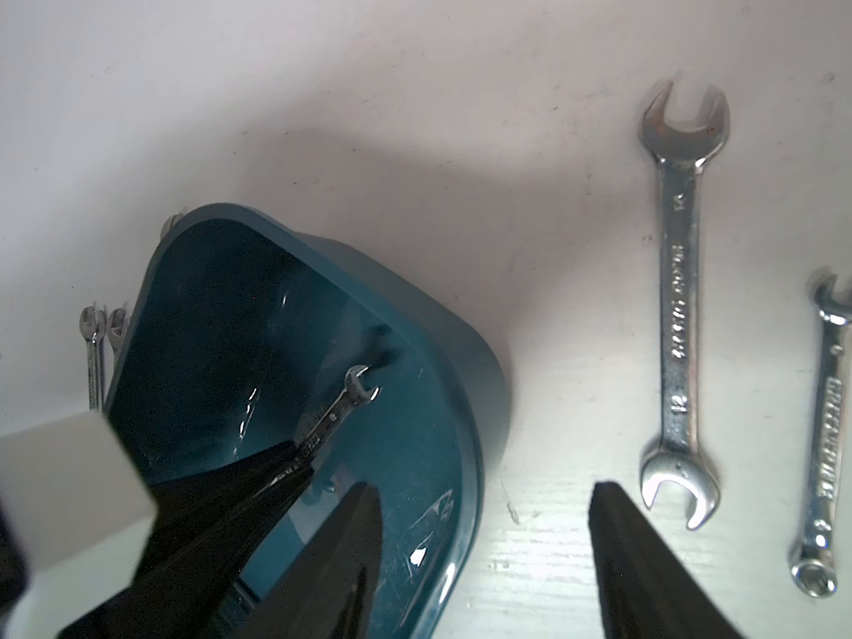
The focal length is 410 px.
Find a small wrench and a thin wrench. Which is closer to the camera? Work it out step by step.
Small wrench: at (813, 560), depth ≈ 13.8 cm
Thin wrench: at (92, 320), depth ≈ 30.0 cm
Compare the depths: 13.8 < 30.0
Answer: small wrench
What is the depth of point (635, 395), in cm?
16.2
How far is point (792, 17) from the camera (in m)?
0.14
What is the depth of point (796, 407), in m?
0.14
